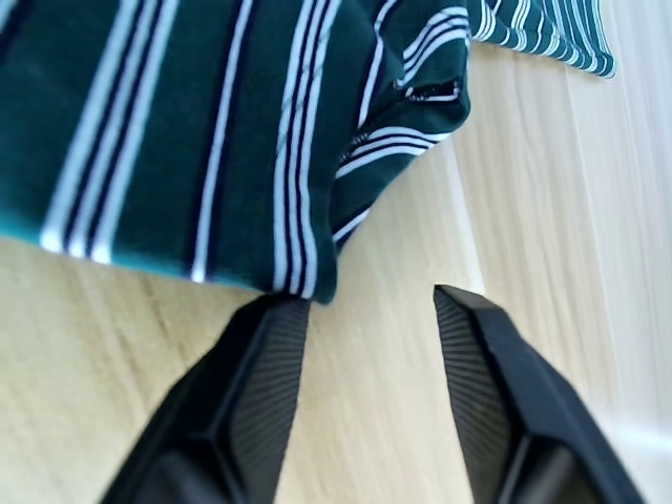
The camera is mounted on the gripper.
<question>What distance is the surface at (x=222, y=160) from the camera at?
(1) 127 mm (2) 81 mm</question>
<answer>(2)</answer>
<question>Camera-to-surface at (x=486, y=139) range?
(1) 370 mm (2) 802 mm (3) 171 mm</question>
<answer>(3)</answer>
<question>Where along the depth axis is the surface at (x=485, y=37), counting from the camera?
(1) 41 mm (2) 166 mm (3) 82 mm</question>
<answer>(2)</answer>
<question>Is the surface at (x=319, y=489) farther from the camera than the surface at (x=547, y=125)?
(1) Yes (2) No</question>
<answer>(2)</answer>
